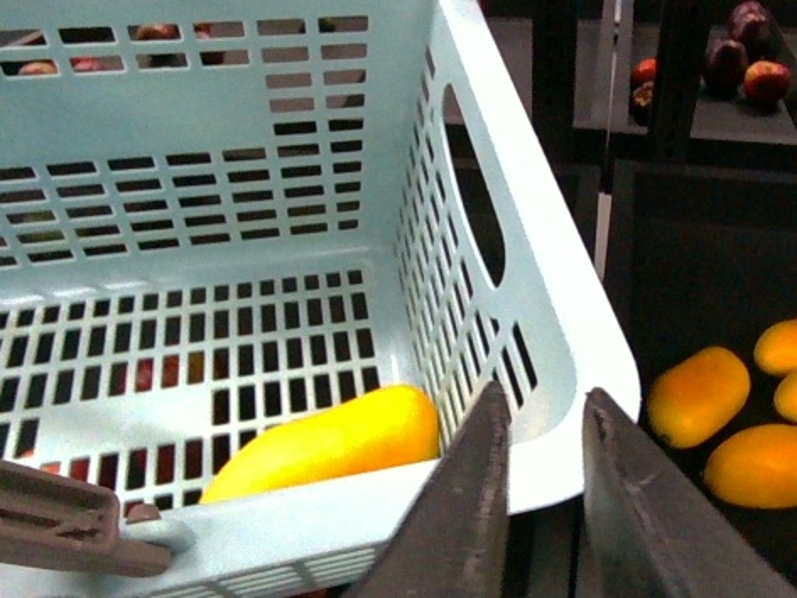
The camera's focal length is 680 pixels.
How far must the arm move sideways so the gripper is aligned with the yellow fruit near x=385, y=428? (Unit: cm) -> 5.7 centimetres to the left
How far apart are the jaw tips and the basket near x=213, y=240? (Unit: cm) -> 36.0 centimetres
Up-down offset from the TCP line to the yellow fruit near x=385, y=428, per the wrist camera? (Unit: cm) -> 15.5 centimetres down
The yellow fruit near x=385, y=428 — how far ahead of the fingertips along the approach axis? (Unit: cm) -> 15.5 centimetres
